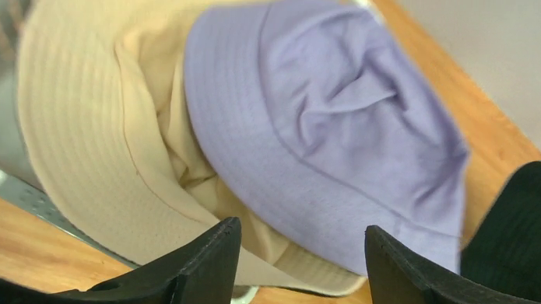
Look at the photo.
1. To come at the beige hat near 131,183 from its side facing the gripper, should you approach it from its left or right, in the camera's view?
right
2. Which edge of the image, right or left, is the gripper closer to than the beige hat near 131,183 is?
right
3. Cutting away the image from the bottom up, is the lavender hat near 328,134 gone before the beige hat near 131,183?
no
